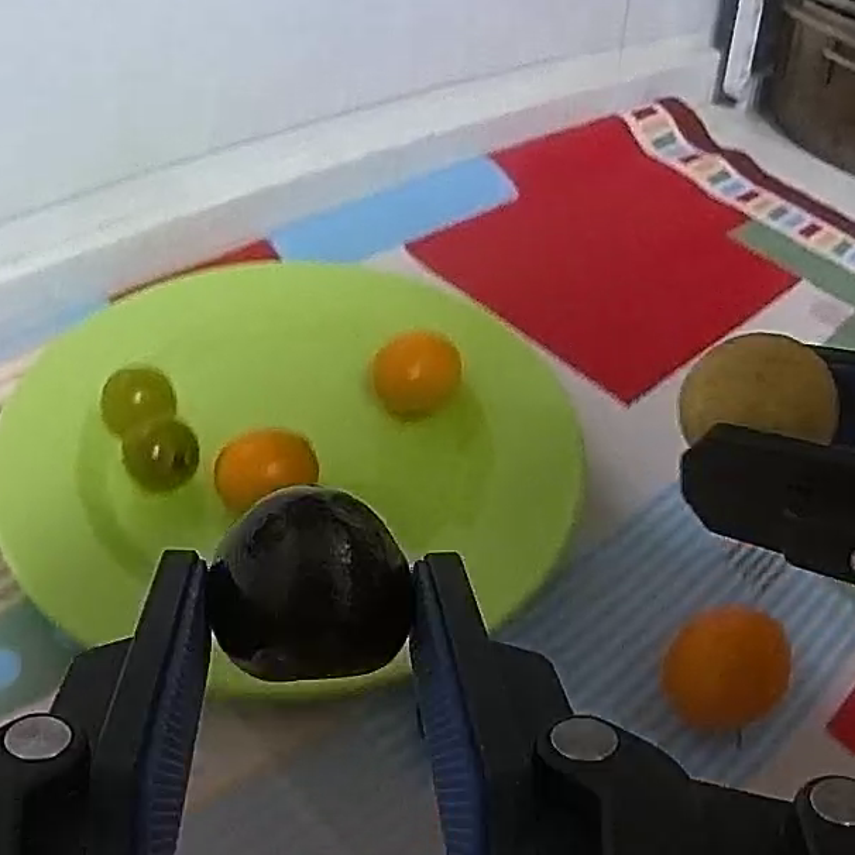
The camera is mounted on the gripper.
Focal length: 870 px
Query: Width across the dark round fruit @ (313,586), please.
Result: About 2.7 centimeters
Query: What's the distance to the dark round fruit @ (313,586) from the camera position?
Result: About 10.6 centimeters
